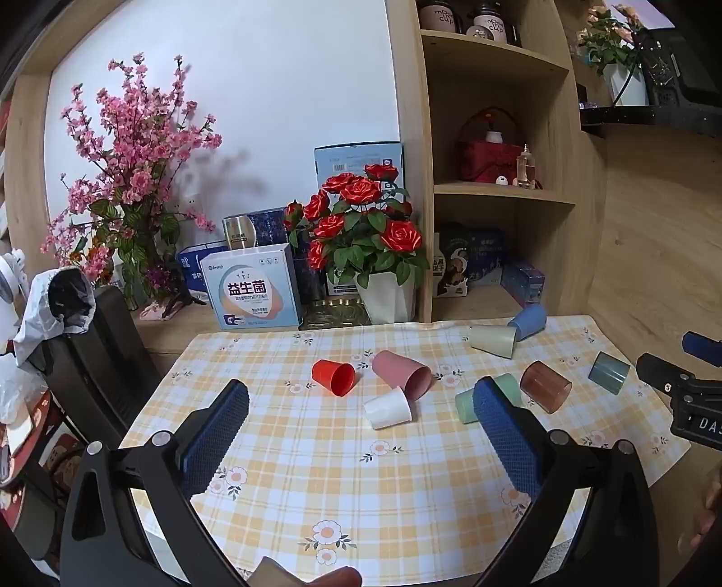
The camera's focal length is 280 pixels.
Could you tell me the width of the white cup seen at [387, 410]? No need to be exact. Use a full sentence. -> The white cup seen at [387, 410] measures 69 millimeters across.
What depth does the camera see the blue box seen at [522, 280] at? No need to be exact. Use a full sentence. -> The blue box seen at [522, 280] is at a depth of 770 millimeters.
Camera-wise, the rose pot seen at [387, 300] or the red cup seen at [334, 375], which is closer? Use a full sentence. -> Between the red cup seen at [334, 375] and the rose pot seen at [387, 300], the nearer to the camera turns out to be the red cup.
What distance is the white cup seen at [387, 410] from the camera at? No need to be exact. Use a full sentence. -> The range from the camera to the white cup seen at [387, 410] is 415 millimeters.
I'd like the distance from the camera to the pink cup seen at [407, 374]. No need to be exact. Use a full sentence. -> The pink cup seen at [407, 374] has a depth from the camera of 458 millimeters.
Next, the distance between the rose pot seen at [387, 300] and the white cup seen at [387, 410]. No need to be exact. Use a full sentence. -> A straight line from the rose pot seen at [387, 300] to the white cup seen at [387, 410] would be 310 millimeters long.
